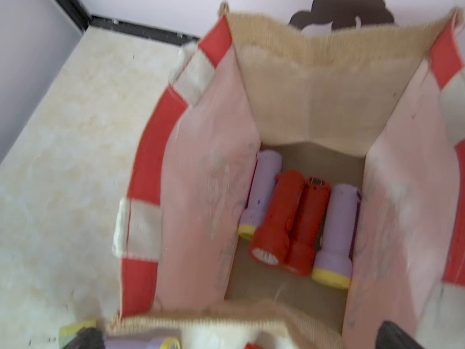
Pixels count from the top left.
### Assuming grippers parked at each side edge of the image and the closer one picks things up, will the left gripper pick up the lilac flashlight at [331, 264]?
No

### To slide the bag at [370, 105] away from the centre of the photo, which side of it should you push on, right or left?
Left

